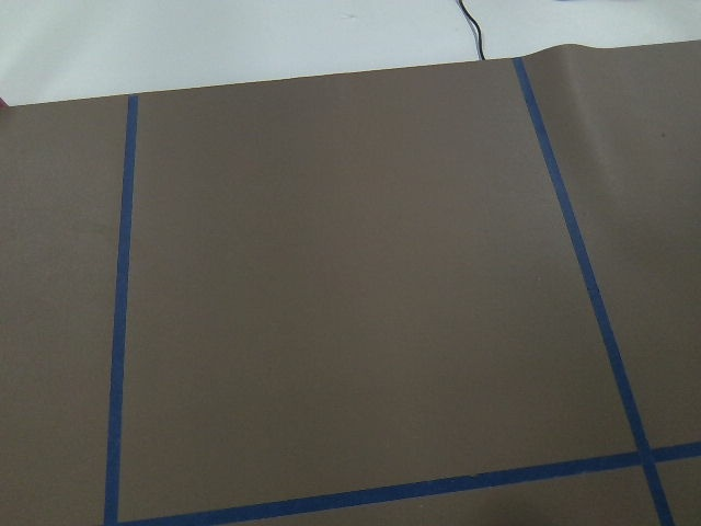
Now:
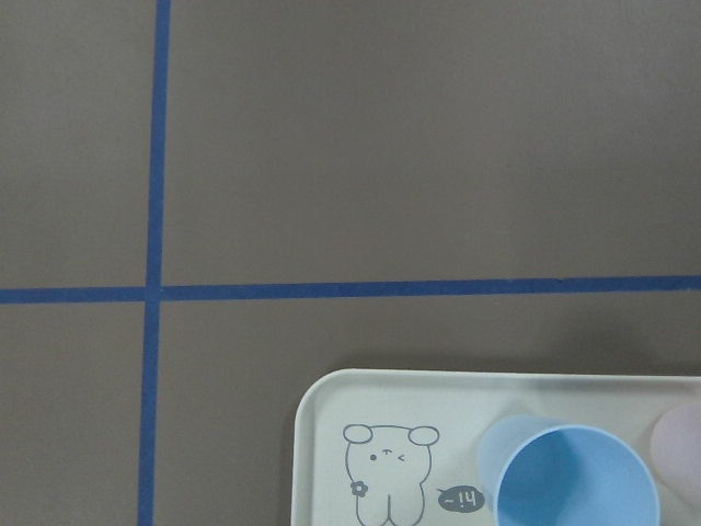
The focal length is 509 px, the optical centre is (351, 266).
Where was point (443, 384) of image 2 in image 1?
out of view
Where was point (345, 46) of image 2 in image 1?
[273, 290]
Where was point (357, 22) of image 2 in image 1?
[281, 270]
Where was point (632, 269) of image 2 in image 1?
[532, 459]
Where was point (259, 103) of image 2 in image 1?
[202, 344]
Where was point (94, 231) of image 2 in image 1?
[55, 476]
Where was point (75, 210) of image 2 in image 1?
[38, 457]
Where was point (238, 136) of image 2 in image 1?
[185, 375]
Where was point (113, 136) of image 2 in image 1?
[76, 385]
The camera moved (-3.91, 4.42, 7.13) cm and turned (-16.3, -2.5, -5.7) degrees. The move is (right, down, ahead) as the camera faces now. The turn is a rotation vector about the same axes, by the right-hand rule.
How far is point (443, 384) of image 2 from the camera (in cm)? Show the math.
Same point in image 1: out of view, so can't triangulate
Depth by eye ≈ 32.0 cm
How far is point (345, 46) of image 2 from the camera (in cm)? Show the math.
Same point in image 1: (273, 290)
Lens distortion: small
With the camera's turn undone = (273, 290) rotated by (16.3, 2.5, 5.7) degrees = (299, 136)
Parallax in y = 136 - 46 = 90 px
Pixels from centre = 136 - 266 = -130 px
Depth = (focal length · move down - pixels from centre · move ahead) / parallax = (509 · 4.42 - (-130) · 7.13) / 90 = (2249.78 - (-926.9)) / 90 = 3176.68 / 90 = 35.3 cm
